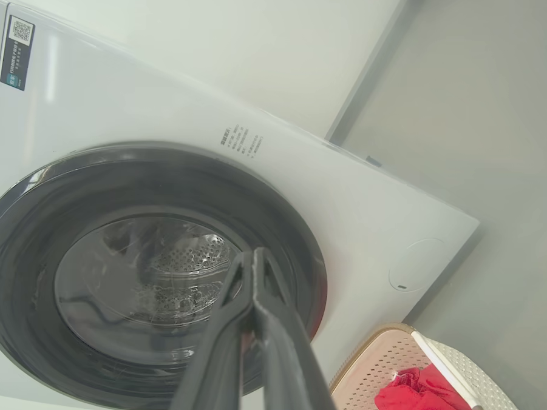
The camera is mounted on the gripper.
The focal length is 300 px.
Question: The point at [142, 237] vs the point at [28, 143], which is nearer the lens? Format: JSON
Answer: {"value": "point at [28, 143]"}

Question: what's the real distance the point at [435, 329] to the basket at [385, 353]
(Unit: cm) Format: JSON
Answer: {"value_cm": 11.8}

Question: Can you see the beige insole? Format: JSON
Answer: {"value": false}

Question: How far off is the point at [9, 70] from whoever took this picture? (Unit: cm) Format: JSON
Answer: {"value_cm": 29.1}

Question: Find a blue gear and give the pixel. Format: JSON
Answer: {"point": null}

